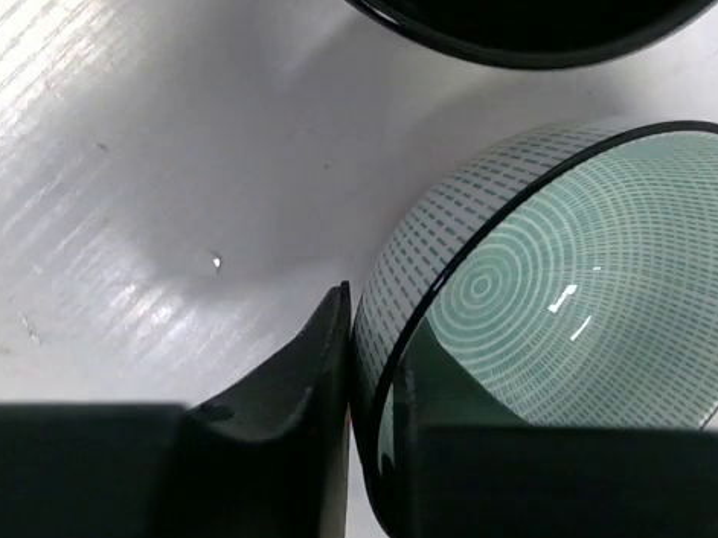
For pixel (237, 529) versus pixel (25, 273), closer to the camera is pixel (237, 529).
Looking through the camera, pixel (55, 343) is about one hundred fifty-six millimetres away.
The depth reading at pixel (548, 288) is one hundred seventy-one millimetres.
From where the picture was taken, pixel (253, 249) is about one hundred fifty-nine millimetres away.
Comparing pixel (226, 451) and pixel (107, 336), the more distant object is pixel (107, 336).
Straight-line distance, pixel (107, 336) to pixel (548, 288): one hundred twenty millimetres.
